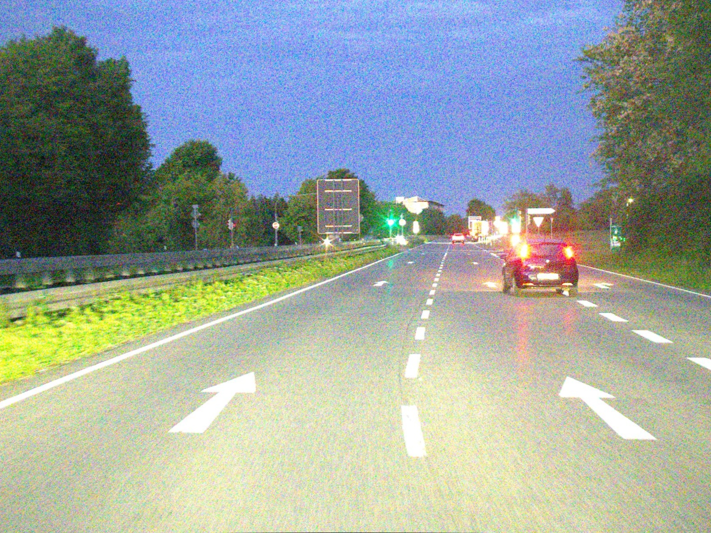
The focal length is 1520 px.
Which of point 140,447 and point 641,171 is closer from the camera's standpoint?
point 140,447

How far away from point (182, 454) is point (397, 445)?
5.40 feet

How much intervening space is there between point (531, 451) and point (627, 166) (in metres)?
66.0

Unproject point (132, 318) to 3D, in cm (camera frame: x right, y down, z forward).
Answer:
(-315, 73, 2144)

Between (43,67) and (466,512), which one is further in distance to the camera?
(43,67)

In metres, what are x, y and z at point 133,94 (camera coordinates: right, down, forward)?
(-11.65, -8.95, 79.59)

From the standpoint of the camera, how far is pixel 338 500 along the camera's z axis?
8.78 meters

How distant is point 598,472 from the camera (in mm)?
9926

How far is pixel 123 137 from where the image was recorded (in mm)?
77463

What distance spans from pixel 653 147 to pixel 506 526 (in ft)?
218

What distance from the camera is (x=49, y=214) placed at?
7212 cm

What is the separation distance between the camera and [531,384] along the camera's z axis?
1596 centimetres

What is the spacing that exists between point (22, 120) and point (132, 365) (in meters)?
50.2

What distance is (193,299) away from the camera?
26754 millimetres

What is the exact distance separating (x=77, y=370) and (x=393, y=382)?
3.42 m

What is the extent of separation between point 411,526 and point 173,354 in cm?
1095

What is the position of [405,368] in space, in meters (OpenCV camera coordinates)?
(0.56, 1.15, 17.31)

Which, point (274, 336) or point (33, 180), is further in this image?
point (33, 180)

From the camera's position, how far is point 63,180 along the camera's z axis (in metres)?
70.1

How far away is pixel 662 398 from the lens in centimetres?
1461

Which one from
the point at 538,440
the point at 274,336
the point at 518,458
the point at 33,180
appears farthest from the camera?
the point at 33,180

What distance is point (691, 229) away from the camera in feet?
225

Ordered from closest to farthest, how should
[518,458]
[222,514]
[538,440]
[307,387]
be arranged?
[222,514] < [518,458] < [538,440] < [307,387]
